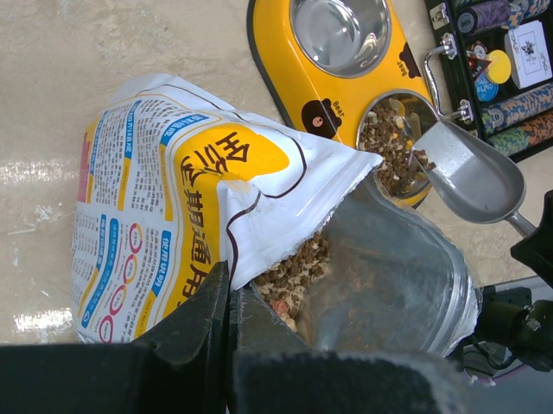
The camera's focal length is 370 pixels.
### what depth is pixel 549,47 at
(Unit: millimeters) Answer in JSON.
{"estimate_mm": 614}

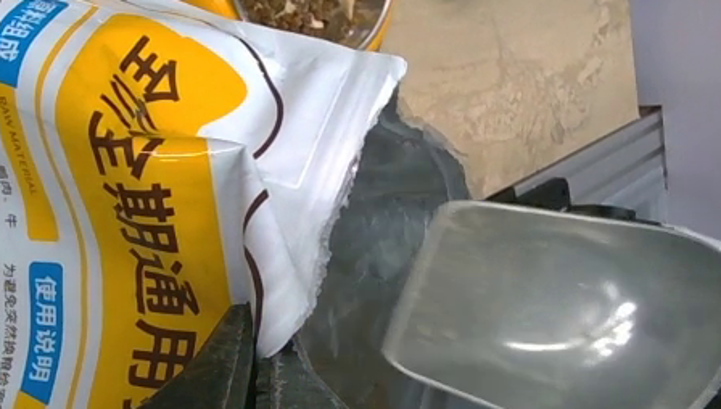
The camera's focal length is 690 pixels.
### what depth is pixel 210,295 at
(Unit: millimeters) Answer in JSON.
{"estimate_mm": 150}

